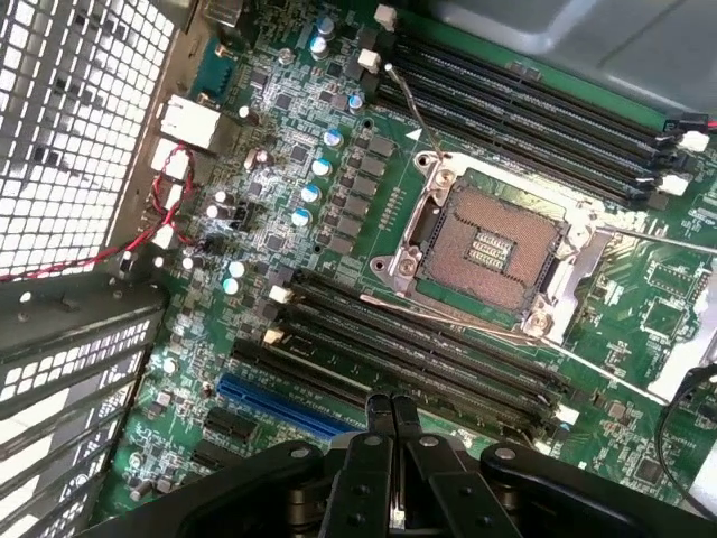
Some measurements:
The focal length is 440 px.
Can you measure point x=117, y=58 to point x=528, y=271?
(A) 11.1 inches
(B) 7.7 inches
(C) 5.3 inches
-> B
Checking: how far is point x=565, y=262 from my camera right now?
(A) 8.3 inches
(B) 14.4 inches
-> A
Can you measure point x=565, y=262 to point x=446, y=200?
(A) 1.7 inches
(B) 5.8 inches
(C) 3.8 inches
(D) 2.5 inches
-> D
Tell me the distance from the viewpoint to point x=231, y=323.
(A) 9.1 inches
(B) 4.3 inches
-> A
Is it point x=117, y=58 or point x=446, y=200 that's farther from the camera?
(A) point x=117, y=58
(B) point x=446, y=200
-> B
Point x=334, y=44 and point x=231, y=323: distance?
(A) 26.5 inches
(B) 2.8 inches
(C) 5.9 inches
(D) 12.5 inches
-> C
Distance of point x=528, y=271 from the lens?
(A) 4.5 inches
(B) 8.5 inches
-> B
